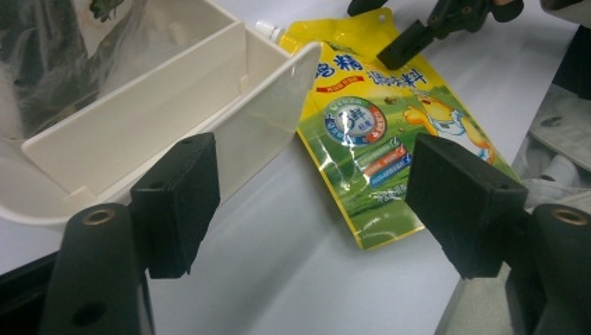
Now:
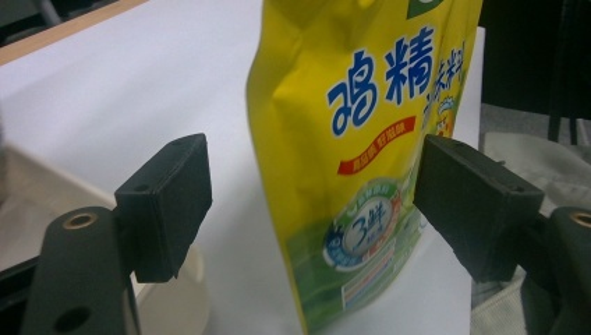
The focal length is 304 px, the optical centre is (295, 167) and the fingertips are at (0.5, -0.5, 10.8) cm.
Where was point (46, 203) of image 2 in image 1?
[169, 27]
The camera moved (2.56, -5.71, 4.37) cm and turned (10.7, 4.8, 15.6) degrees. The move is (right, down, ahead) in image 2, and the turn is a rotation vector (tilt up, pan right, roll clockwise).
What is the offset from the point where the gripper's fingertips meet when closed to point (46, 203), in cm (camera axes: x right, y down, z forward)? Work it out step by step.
In image 1: (169, 27)
Lens distortion: small
Corrected for the turn = (169, 27) rotated by (-10.7, -4.8, -15.6) degrees = (121, 127)
Shift in y = 127 − 203 = -76 px
Pixels from centre = 127 − 167 = -40 px
Depth = (focal length × move down − pixels from centre × move ahead) / shift = (304 × (-5.71) − (-40) × 4.37) / (-76) = (-1735.84 − (-174.8)) / (-76) = -1561.04 / (-76) = 20.5 cm
Right of the camera ≈ -17.0 cm
Down from the camera ≈ 2.4 cm
Offset = (right, down, depth) − fingertips = (-17.0, 2.4, 20.5) − (0.5, -0.5, 10.8) = (-17.5, 2.9, 9.7) cm
Would closing now pinch that exact spot? no
